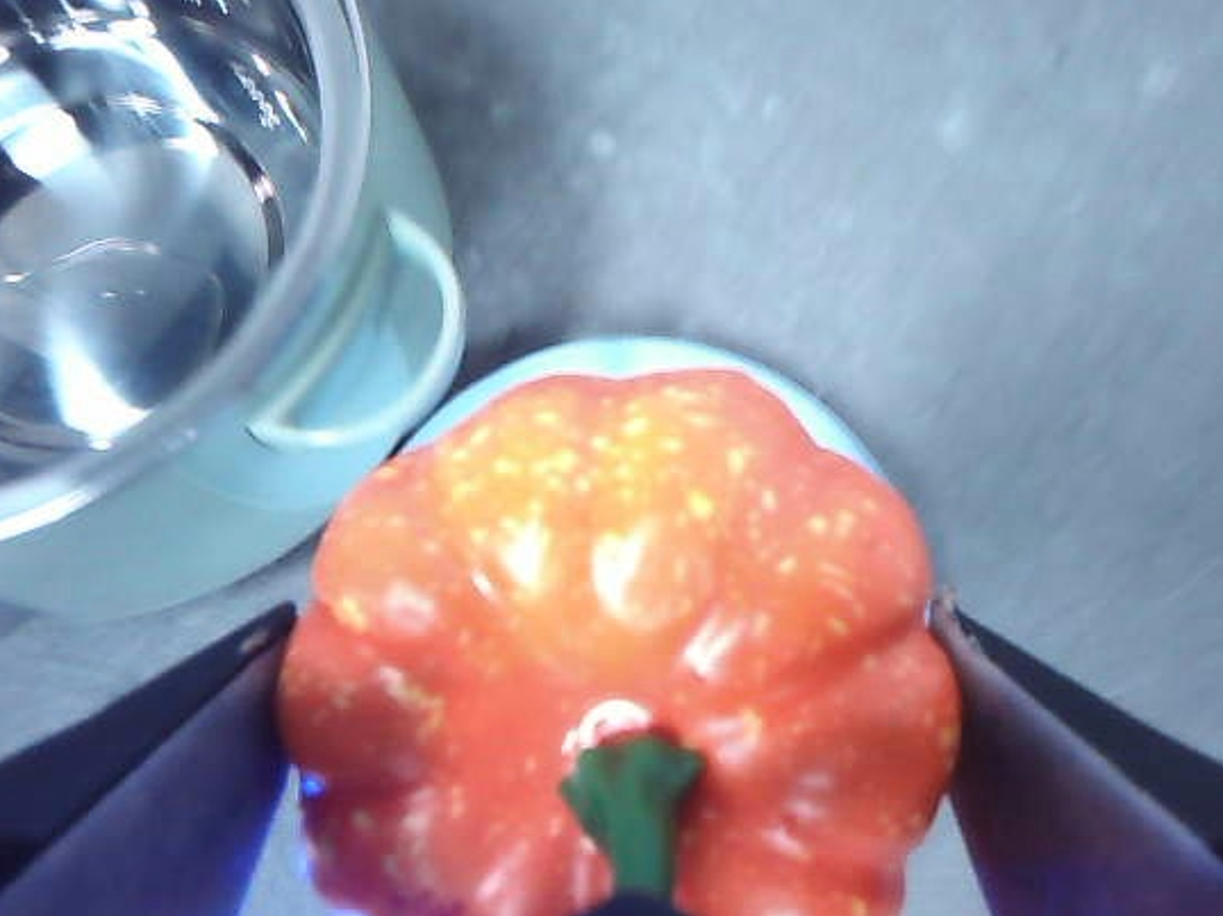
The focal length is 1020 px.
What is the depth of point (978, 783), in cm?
11.6
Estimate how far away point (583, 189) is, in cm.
42.0
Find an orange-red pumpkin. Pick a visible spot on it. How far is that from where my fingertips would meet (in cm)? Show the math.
Where the fingertips would meet: at (615, 631), depth ≈ 13.4 cm
Orange-red pumpkin: at (624, 617), depth ≈ 10.2 cm
Forward = object depth − fingertip depth = 10.2 − 13.4 = -3.2 cm
Right of the fingertips ≈ 0.1 cm
Down from the fingertips ≈ -0.7 cm
Distance = √(forward² + right² + down²) = √((-3.2)² + 0.1² + (-0.7)²) = 3.3 cm
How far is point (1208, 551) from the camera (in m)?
0.376
